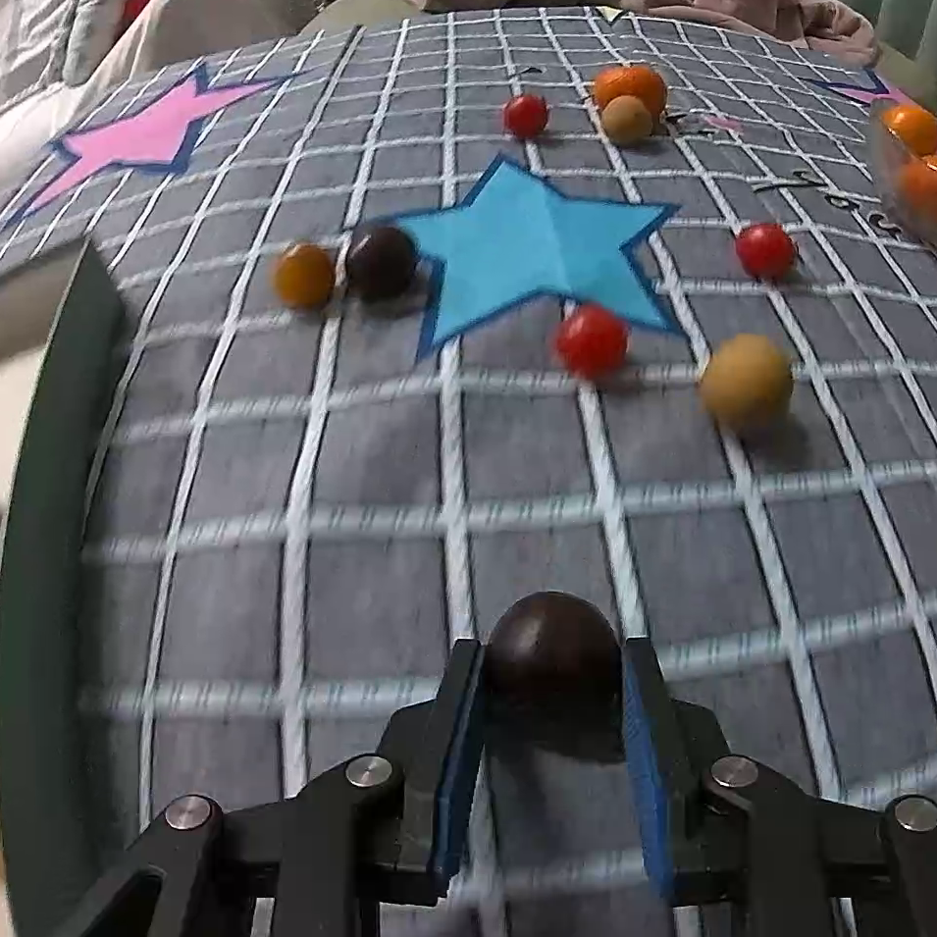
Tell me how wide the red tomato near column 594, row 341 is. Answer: About 2.1 centimeters across.
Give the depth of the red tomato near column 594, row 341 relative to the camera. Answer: The camera is 16.7 centimeters from the red tomato near column 594, row 341.
